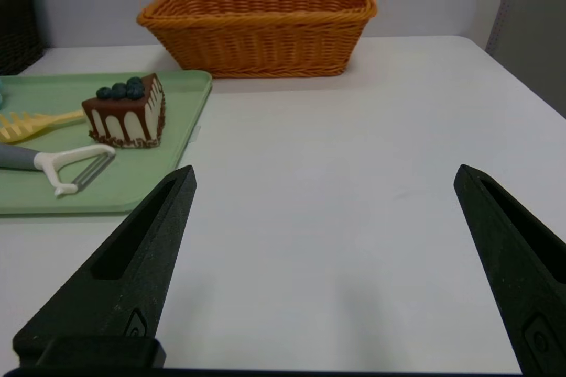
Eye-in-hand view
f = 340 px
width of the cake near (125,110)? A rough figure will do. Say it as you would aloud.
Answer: Seven centimetres.
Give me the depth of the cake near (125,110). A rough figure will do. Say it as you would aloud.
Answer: Thirty-one centimetres.
